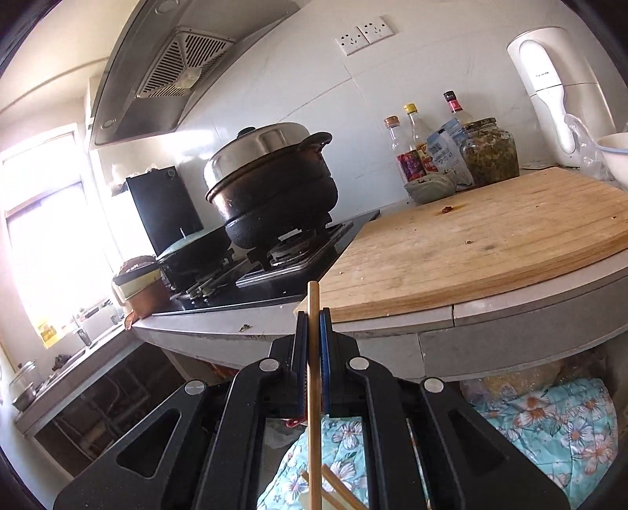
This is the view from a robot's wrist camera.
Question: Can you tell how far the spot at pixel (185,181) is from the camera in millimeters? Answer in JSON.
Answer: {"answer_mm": 1106}

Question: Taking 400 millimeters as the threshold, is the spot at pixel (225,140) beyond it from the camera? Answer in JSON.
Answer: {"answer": true}

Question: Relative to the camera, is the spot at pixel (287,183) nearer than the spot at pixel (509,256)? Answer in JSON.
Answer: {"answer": false}

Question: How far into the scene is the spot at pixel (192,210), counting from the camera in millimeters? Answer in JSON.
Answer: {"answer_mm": 1136}

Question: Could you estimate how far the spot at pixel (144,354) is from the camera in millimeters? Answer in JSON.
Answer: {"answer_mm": 1042}

